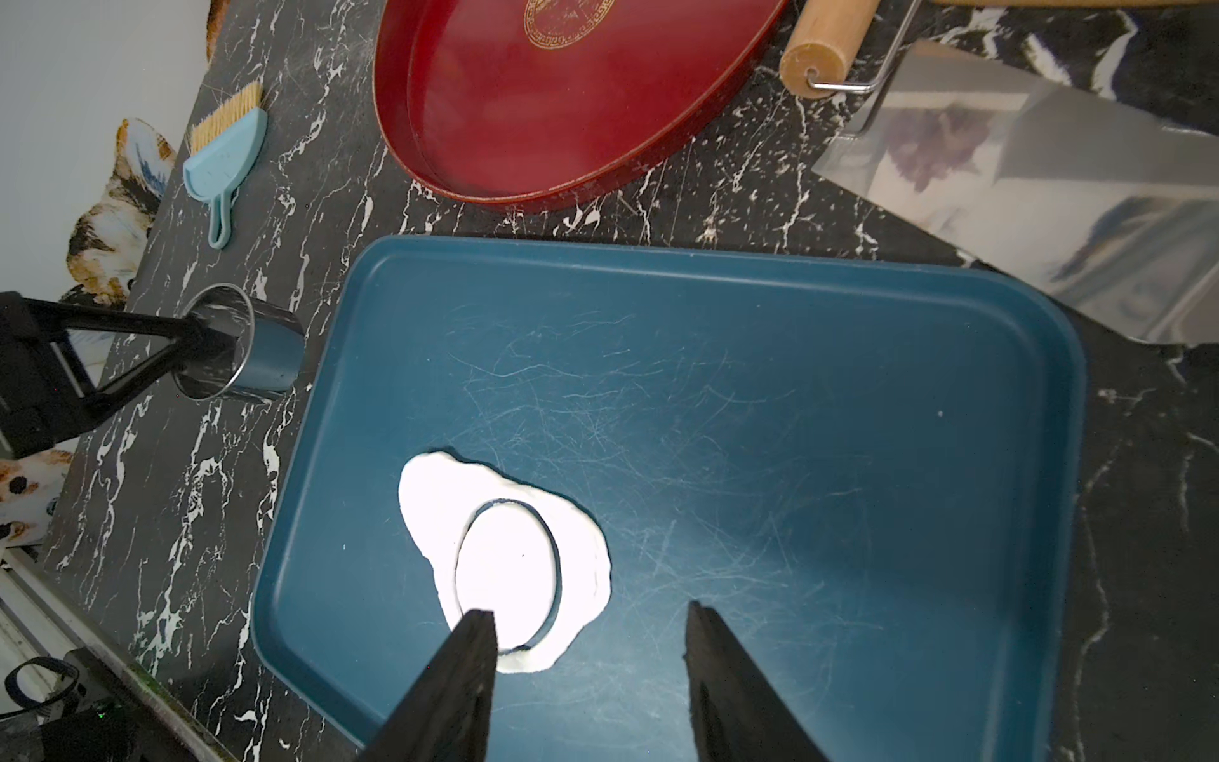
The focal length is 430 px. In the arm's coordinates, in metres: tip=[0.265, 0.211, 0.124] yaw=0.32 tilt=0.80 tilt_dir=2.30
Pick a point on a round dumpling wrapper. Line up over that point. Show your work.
Round dumpling wrapper: at (505, 568)
Spot straight below the gripper: (683, 569)
Error right in the picture ≈ -0.089 m
Error up in the picture ≈ -0.003 m
Picture right, in the arm's axes = (cos(yaw), sin(yaw)) = (cos(0.32), sin(0.32)) = (0.949, 0.315)
Picture up, in the arm's axes = (-sin(yaw), cos(yaw)) = (-0.315, 0.949)
Move = error right × picture right + error up × picture up = -0.089 × (0.949, 0.315) + (-0.003) × (-0.315, 0.949) = (-0.084, -0.031) m
Goal = tip + move = (0.265, 0.211) + (-0.084, -0.031) = (0.181, 0.180) m
Distance to move = √((-0.084)² + (-0.031)²) = 0.090 m
Lined up already (within 0.02 m)? 0.090 ≥ 0.02, so no
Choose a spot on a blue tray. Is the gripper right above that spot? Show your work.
Blue tray: at (792, 397)
Spot straight below the gripper: (683, 569)
Error right in the picture ≈ 0.051 m
Error up in the picture ≈ 0.067 m
Picture right, in the arm's axes = (cos(yaw), sin(yaw)) = (cos(0.32), sin(0.32)) = (0.949, 0.315)
Picture up, in the arm's axes = (-sin(yaw), cos(yaw)) = (-0.315, 0.949)
Move = error right × picture right + error up × picture up = 0.051 × (0.949, 0.315) + 0.067 × (-0.315, 0.949) = (0.027, 0.080) m
Goal = tip + move = (0.265, 0.211) + (0.027, 0.080) = (0.292, 0.291) m
Distance to move = √(0.027² + 0.080²) = 0.084 m
Lined up (within 0.02 m)? 0.084 ≥ 0.02, so no
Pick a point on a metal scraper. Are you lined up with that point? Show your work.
Metal scraper: at (1029, 185)
Spot straight below the gripper: (683, 569)
Error right in the picture ≈ 0.145 m
Error up in the picture ≈ 0.142 m
Picture right, in the arm's axes = (cos(yaw), sin(yaw)) = (cos(0.32), sin(0.32)) = (0.949, 0.315)
Picture up, in the arm's axes = (-sin(yaw), cos(yaw)) = (-0.315, 0.949)
Move = error right × picture right + error up × picture up = 0.145 × (0.949, 0.315) + 0.142 × (-0.315, 0.949) = (0.093, 0.180) m
Goal = tip + move = (0.265, 0.211) + (0.093, 0.180) = (0.358, 0.391) m
Distance to move = √(0.093² + 0.180²) = 0.203 m
Lined up (within 0.02 m)? 0.203 ≥ 0.02, so no
